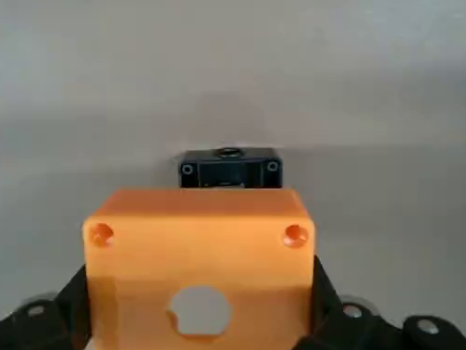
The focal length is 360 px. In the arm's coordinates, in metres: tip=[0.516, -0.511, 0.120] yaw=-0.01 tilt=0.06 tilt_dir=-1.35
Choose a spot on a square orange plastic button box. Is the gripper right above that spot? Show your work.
Square orange plastic button box: pixel (199, 269)
Going straight down, the gripper lands at: (215, 183)
Gap right in the picture: about 0.000 m
Gap up in the picture: about 0.017 m, ignoring height (the point only appears below the landing spot because of the viewpoint)
Picture right, in the arm's axes = (cos(yaw), sin(yaw)) = (cos(-0.01), sin(-0.01)) = (1.000, -0.010)
Picture up, in the arm's axes = (-sin(yaw), cos(yaw)) = (0.010, 1.000)
Move = gap right * picture right + gap up * picture up = 0.000 * (1.000, -0.010) + 0.017 * (0.010, 1.000) = (0.000, 0.017) m
New position = tip + move = (0.516, -0.511) + (0.000, 0.017) = (0.516, -0.494) m
Distance to move = sqrt(0.000^2 + 0.017^2) = 0.017 m
Lined up (within 0.02 m)? 0.017 < 0.02, so yes
